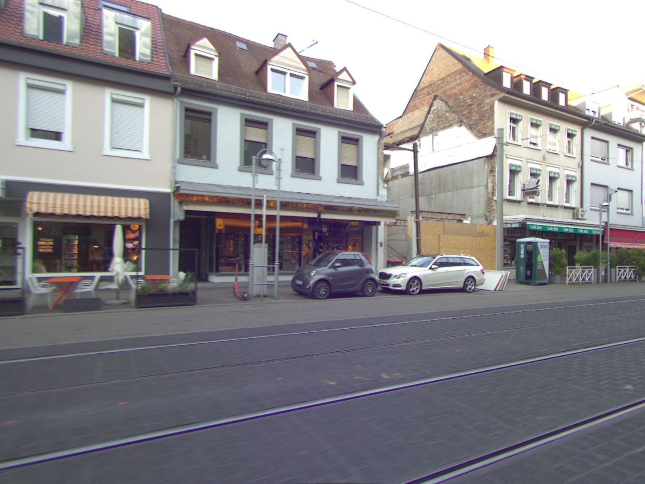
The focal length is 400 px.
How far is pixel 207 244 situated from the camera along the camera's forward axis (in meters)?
15.9

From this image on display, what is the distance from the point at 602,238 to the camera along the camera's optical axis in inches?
1021

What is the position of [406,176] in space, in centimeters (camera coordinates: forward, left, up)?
(2964, -635, 471)

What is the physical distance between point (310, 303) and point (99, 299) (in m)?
5.76

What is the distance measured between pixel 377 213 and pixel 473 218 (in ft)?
31.4

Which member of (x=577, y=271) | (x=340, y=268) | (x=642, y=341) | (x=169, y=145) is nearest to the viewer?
(x=642, y=341)

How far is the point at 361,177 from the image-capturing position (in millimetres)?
18836

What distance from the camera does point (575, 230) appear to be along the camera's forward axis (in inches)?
1057

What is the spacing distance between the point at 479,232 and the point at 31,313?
67.5 feet

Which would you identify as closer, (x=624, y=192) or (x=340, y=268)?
(x=340, y=268)

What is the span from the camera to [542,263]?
19851mm

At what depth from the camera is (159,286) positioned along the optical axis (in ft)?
35.4

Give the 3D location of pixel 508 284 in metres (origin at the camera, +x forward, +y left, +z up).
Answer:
(18.02, -8.62, -1.88)

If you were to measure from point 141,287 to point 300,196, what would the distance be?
6803 mm

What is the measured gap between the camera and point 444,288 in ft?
51.7

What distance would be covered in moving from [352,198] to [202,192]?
605cm

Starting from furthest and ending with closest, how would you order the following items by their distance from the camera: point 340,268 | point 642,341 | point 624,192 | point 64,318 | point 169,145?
1. point 624,192
2. point 169,145
3. point 340,268
4. point 64,318
5. point 642,341

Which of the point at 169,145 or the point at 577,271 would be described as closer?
the point at 169,145

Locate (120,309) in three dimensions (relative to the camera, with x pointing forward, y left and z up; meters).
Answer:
(9.77, 4.84, -1.56)

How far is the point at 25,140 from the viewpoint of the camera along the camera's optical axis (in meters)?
12.9

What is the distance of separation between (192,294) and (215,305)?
35.7 inches

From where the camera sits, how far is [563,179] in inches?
1046
